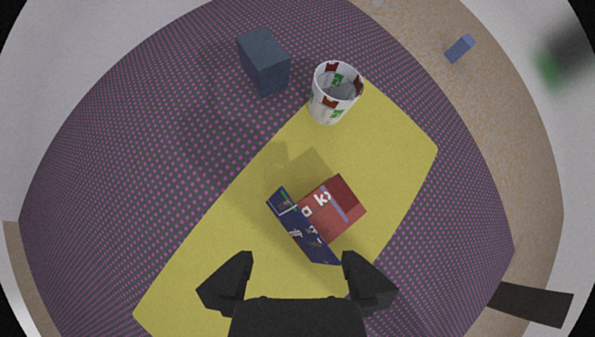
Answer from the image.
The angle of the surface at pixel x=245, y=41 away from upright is 90 deg.
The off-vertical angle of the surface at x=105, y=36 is 0 deg.
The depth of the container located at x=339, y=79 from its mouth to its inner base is 0.080 m.
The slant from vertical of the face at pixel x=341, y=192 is 90 deg.
